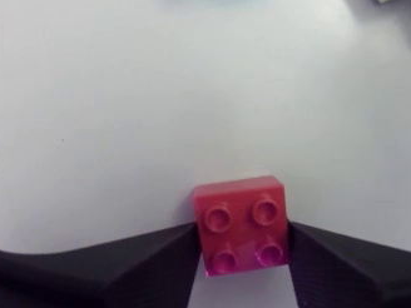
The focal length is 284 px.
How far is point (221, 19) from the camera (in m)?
0.108
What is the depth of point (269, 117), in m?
0.114
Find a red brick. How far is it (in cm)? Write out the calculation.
Location: (243, 217)
Edges: (199, 232), (285, 220)
Size in pixels = √((285 - 199)² + (232 - 220)²) = 87 px
True size ≈ 3.1 cm
Distance = focal length · true size / size in pixels = 284 · 3.1 / 87 = 10.1 cm
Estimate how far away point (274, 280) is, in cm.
12.1
